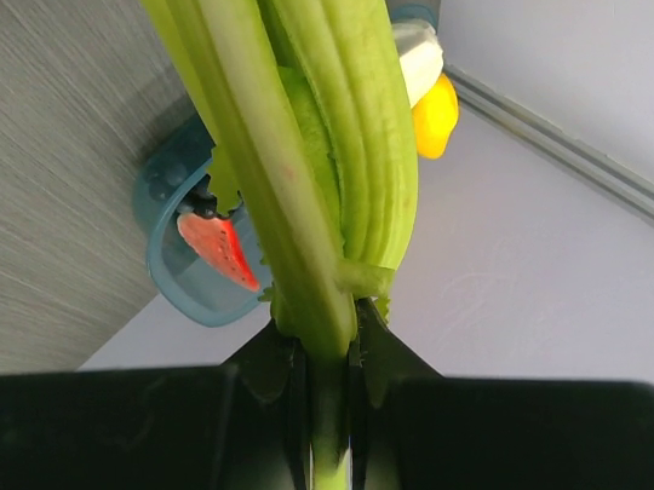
So how far away from us is the point at <572, 258> in this picture? Round it.

The camera is 56 cm from the point at <572, 258>.

What's the distance from my viewpoint to the point at <182, 26>? Round it.

Somewhere near 6 cm.

I wonder if the point at <476, 107> is further away from the camera than the point at <409, 162>. Write 1 for yes and 0 for no.

1

Of the point at <531, 159> and the point at <276, 191>, which sits deeper in the scene?

The point at <531, 159> lies farther out.

